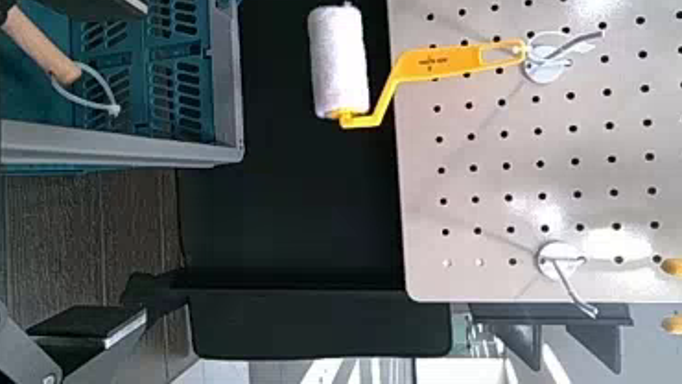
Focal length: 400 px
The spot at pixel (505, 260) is thirty-one millimetres above the work surface.
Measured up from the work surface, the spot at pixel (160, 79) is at one hundred twenty-eight millimetres.
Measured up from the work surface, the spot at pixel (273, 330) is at zero millimetres.
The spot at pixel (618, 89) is thirty-two millimetres above the work surface.
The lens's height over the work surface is four hundred thirteen millimetres.
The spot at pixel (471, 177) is twenty-nine millimetres above the work surface.
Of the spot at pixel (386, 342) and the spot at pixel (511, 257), the spot at pixel (386, 342) is lower.
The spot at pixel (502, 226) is thirty-one millimetres above the work surface.
